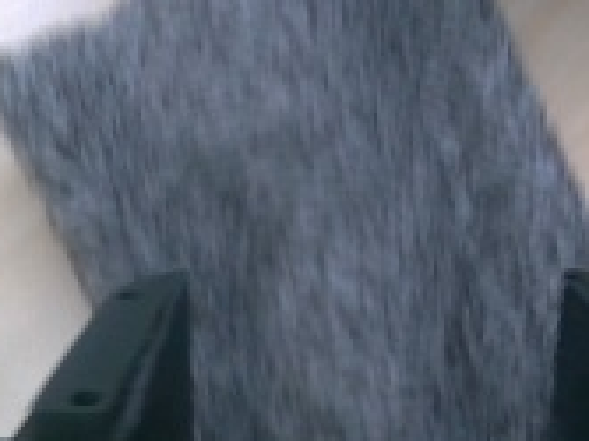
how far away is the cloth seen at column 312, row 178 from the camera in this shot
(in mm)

Approximately 134 millimetres.

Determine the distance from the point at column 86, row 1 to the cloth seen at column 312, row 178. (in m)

roughly 0.090 metres

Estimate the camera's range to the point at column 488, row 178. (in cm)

It's roughly 13.9 centimetres from the lens.

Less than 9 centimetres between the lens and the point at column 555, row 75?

no

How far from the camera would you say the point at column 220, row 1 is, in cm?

I'd say 16.6 centimetres.

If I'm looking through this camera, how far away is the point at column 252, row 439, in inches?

Approximately 4.4 inches.

